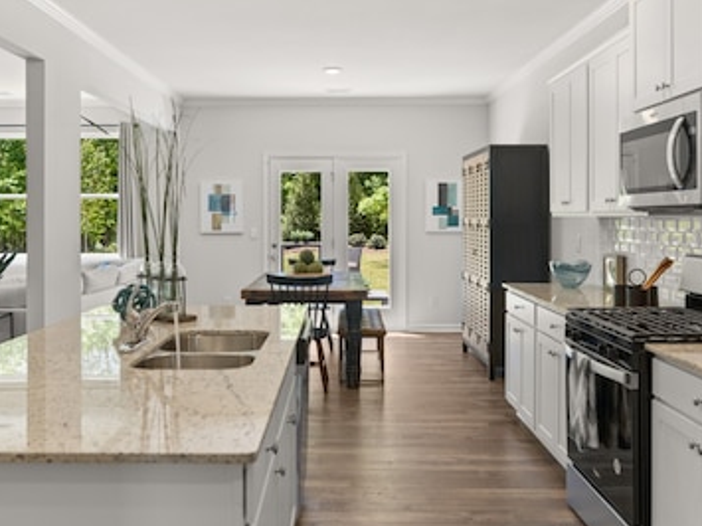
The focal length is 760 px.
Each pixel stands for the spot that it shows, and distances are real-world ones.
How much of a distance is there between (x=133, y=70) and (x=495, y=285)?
11.9 feet

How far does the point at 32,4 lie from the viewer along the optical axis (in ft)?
14.2

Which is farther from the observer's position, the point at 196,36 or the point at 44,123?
the point at 196,36

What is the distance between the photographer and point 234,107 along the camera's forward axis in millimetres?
8398

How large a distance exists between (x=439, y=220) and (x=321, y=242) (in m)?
1.36

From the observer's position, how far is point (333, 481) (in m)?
3.81

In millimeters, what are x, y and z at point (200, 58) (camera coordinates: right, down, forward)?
(-1264, -1722, 6221)

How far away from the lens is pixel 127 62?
20.5ft

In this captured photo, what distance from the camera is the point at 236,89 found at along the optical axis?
7.76 metres

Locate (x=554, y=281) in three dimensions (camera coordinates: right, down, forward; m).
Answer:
(1.33, 0.12, 4.99)

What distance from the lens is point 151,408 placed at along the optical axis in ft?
6.04

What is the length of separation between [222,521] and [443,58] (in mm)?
5312

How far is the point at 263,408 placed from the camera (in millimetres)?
1855

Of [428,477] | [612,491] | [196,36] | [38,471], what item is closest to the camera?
[38,471]

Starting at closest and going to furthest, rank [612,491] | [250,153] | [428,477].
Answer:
[612,491], [428,477], [250,153]

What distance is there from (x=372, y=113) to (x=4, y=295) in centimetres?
432

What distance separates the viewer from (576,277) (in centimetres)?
462

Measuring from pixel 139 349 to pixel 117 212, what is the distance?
6442mm

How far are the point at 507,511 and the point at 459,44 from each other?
363cm

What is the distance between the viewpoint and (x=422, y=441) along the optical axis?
14.6 feet

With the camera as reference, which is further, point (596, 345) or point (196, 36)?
point (196, 36)

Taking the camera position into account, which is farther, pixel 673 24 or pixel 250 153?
pixel 250 153

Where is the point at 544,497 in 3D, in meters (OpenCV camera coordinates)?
(0.91, 1.09, 3.64)
